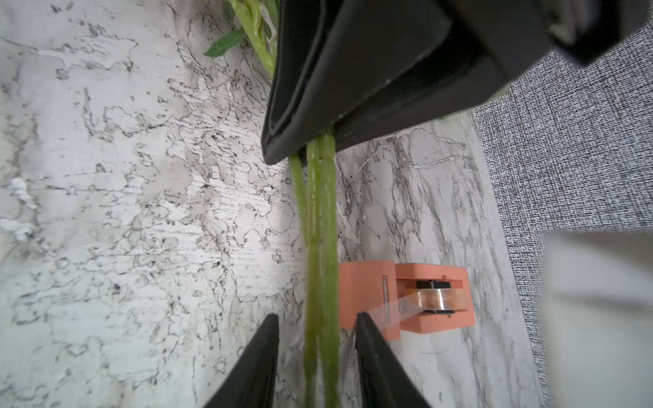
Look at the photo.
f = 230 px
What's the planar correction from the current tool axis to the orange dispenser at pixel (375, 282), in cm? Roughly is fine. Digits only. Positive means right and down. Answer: 4, 3
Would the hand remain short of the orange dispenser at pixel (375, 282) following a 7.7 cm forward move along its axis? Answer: no
